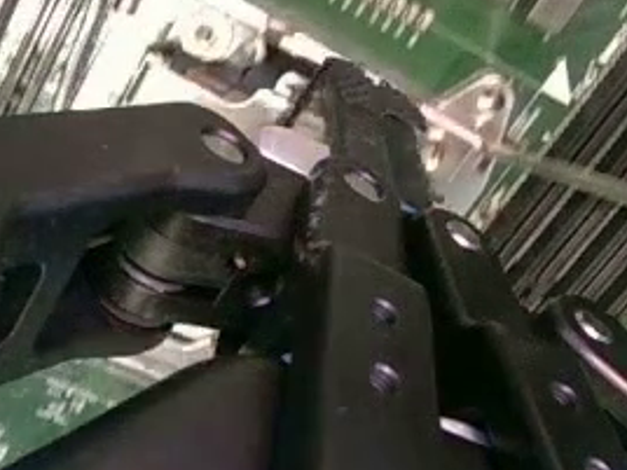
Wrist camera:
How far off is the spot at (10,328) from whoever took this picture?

94 millimeters

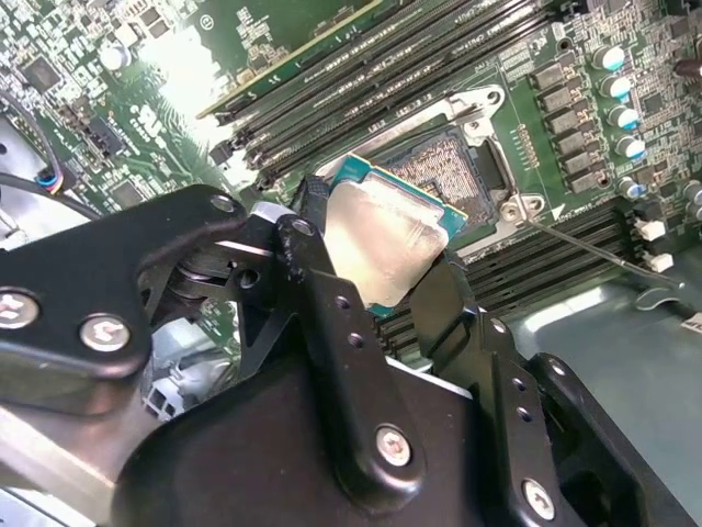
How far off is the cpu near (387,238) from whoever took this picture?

142 millimeters

